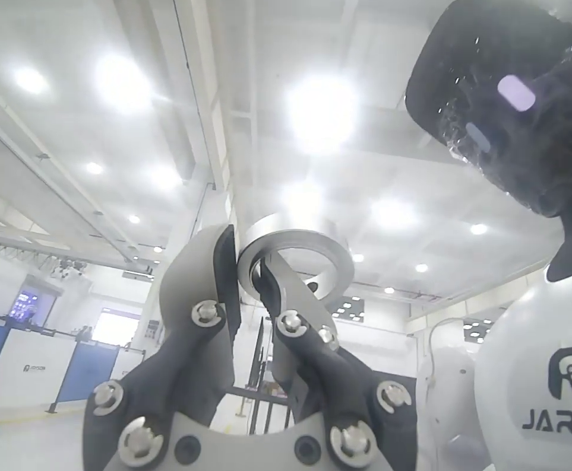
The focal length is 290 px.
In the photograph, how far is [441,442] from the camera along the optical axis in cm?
35.3

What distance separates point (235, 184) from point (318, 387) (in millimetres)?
6898

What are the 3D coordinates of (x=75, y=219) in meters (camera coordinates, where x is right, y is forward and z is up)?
(-4.473, 5.510, 0.357)

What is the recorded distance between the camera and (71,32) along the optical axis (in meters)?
3.393

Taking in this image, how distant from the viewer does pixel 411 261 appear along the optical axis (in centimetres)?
775.1

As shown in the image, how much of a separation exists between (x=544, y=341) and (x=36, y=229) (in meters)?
8.084

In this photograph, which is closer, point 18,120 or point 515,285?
point 18,120

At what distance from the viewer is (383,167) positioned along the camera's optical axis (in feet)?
18.878

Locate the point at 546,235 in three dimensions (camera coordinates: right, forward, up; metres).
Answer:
(5.308, 6.075, -0.006)

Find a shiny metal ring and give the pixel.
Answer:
(300,242)

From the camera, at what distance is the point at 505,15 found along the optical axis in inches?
9.64

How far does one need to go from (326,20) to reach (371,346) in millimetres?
7341

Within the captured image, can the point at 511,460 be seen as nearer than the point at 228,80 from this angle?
Yes

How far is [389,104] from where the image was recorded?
15.772 ft

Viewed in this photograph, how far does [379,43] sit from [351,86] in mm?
704

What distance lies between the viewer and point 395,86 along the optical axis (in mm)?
4561

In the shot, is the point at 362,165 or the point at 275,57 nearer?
the point at 275,57

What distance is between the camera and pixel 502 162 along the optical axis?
287mm
